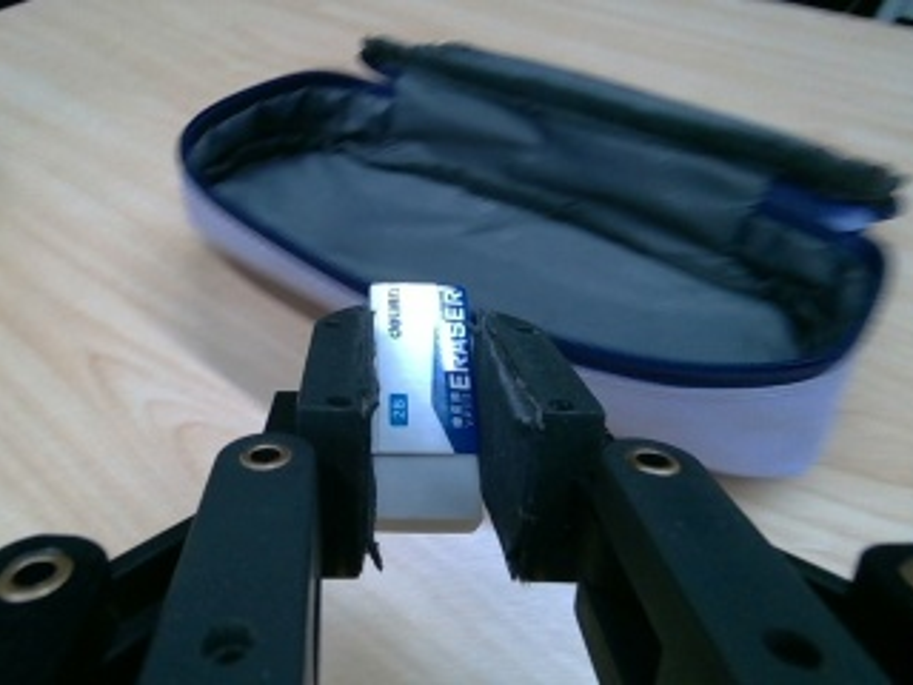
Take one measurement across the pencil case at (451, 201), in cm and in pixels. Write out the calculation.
Actual size ≈ 20.5 cm
Endpoints: (197, 117), (860, 338)
Size in the image = sqrt((860 - 197)^2 + (338 - 117)^2) = 699 px
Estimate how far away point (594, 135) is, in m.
0.227
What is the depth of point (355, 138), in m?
0.274
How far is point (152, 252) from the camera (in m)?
0.247
